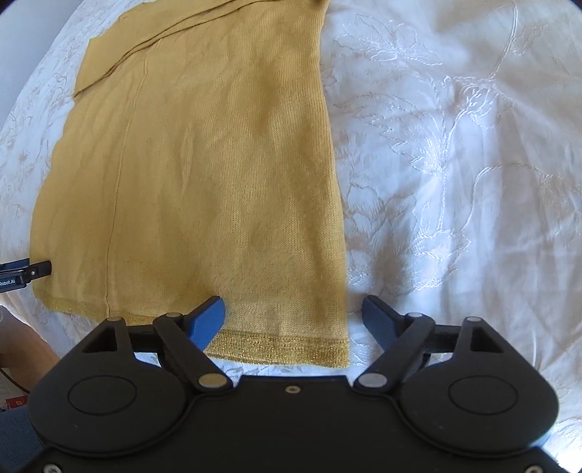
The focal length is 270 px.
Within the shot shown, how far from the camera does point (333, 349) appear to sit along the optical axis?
0.12 m

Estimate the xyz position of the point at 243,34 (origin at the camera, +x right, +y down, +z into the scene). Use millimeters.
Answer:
(-47, -186, 196)

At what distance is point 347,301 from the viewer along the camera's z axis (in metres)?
0.14

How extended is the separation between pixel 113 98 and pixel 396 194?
1.042 feet

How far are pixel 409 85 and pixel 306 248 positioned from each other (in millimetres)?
123

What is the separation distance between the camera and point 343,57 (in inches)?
6.43

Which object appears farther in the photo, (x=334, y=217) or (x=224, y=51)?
(x=224, y=51)

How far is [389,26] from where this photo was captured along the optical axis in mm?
160

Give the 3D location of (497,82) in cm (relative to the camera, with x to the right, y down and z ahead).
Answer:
(14.0, -10.6, 12.5)

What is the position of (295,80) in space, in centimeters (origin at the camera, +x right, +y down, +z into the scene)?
(0.1, -10.7, 16.5)

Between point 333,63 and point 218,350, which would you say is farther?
point 333,63

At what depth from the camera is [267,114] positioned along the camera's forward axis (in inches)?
6.46

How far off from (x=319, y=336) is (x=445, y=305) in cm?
6.9

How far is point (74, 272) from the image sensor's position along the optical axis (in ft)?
0.64

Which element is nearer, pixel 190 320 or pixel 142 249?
pixel 190 320

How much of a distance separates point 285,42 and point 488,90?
0.16 metres

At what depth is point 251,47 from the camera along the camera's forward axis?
0.19 meters

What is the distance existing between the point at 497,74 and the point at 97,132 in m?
0.38

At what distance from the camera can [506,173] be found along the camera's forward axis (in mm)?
116

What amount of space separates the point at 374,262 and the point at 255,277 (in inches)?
2.55

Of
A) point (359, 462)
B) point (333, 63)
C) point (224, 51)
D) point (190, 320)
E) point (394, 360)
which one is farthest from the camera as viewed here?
point (224, 51)

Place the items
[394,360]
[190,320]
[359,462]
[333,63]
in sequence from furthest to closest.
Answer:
[333,63]
[190,320]
[394,360]
[359,462]

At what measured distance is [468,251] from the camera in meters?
0.12
